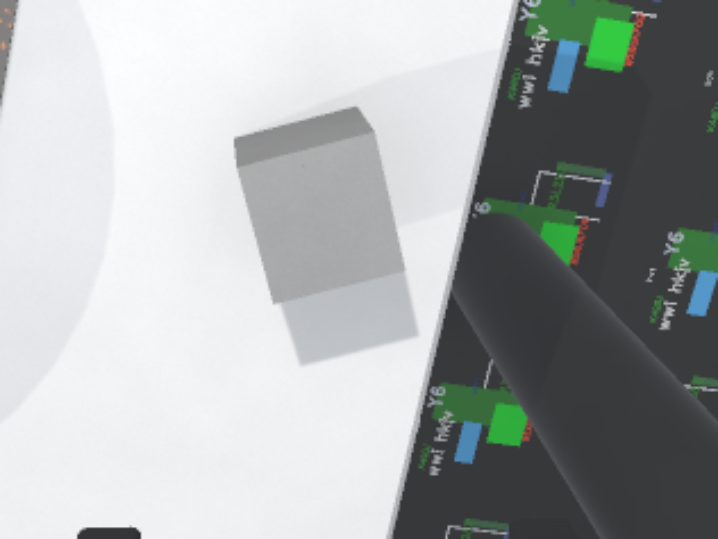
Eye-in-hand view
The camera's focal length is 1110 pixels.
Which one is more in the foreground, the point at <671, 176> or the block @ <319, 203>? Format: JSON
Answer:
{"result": "block @ <319, 203>"}
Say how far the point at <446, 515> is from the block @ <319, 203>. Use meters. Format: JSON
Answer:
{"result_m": 0.880}
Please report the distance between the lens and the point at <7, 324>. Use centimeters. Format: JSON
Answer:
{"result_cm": 26.7}
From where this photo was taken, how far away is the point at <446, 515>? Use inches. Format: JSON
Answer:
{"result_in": 42.4}
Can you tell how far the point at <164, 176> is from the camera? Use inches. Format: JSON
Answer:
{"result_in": 10.3}
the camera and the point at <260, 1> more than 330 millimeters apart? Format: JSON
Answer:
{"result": false}
